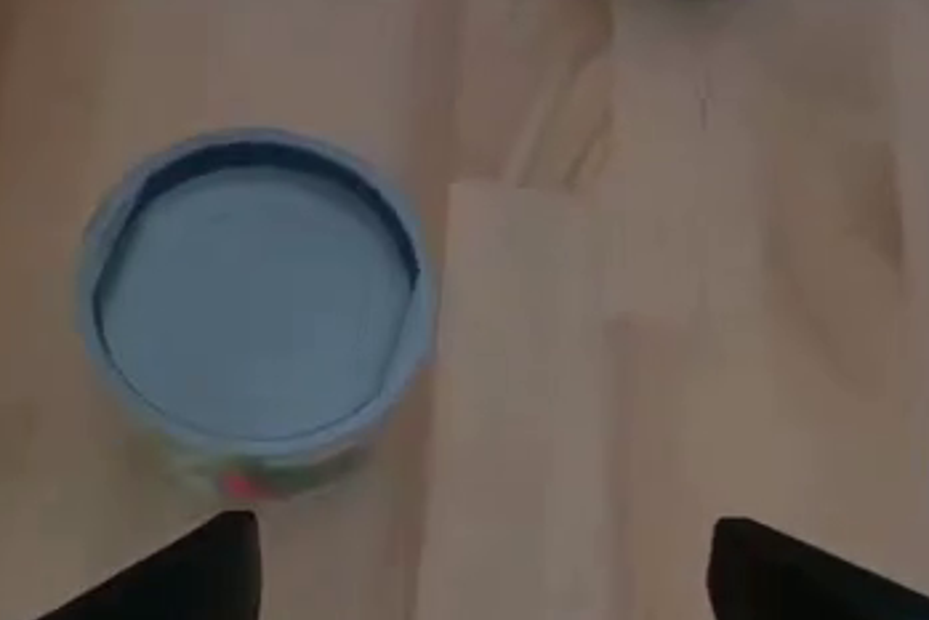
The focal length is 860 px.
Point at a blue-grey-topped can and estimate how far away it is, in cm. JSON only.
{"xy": [256, 288], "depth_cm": 16.3}
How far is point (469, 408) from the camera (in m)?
0.217
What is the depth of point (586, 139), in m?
0.247
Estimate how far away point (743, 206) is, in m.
0.250
